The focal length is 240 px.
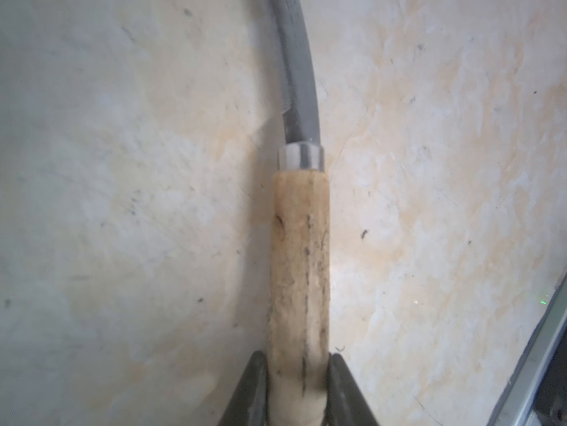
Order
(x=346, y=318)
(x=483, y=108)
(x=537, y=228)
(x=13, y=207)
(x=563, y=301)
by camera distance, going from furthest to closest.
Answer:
1. (x=563, y=301)
2. (x=537, y=228)
3. (x=483, y=108)
4. (x=346, y=318)
5. (x=13, y=207)

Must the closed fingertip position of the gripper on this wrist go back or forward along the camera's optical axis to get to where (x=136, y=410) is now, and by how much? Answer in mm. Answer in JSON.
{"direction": "back", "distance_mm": 17}

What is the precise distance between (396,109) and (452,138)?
4.6cm

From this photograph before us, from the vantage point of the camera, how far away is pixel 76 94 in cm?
7.1

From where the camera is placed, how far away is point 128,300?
0.075 metres

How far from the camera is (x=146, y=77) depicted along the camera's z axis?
77 millimetres

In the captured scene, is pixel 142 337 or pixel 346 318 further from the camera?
pixel 346 318

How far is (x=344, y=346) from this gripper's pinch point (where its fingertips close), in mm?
31

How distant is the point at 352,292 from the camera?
0.362ft

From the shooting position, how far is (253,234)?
91 mm

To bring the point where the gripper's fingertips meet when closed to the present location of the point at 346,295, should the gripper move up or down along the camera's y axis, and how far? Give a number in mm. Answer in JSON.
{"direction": "up", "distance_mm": 19}

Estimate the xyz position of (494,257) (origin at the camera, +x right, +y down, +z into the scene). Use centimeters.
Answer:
(14.6, 2.8, 15.8)

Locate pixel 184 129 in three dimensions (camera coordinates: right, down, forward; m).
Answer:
(-0.033, -0.026, 0.082)

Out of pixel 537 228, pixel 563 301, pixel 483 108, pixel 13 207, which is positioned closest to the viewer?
pixel 13 207

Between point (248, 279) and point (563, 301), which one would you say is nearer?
point (248, 279)

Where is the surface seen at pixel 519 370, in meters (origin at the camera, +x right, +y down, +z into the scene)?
(0.190, 0.118, 0.179)

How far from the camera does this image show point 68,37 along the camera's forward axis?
70mm

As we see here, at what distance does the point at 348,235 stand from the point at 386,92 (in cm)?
6.8

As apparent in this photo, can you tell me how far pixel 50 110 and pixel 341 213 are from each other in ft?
0.334

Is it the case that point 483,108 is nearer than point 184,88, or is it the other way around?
point 184,88

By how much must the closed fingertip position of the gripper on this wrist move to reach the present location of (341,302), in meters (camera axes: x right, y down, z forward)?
(0.024, -0.016, 0.015)

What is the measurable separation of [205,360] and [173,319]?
0.75 inches

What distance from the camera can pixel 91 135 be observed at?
0.236ft

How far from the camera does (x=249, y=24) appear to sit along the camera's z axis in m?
0.090

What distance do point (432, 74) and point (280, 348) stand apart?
5.82 inches

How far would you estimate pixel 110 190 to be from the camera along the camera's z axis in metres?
0.074

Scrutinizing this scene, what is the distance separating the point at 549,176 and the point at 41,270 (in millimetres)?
310
